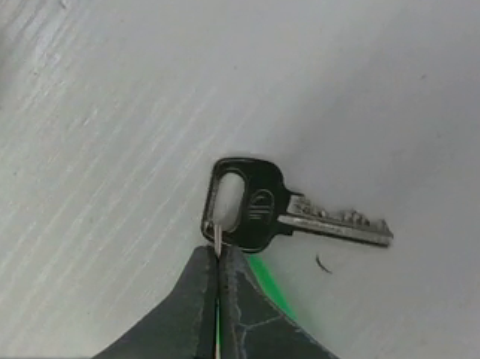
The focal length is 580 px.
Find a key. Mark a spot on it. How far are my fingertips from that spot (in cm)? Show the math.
Where the fingertips would meet: at (219, 257), depth ≈ 14.9 cm
Key: at (275, 210), depth ≈ 15.2 cm
Ahead = object depth - fingertip depth = 15.2 - 14.9 = 0.3 cm
Right of the fingertips ≈ 1.5 cm
Down from the fingertips ≈ -1.2 cm
Straight-line distance = √(ahead² + right² + down²) = √(0.3² + 1.5² + (-1.2)²) = 1.9 cm
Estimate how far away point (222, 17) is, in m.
0.143
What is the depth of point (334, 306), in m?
0.160
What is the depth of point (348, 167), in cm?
15.3
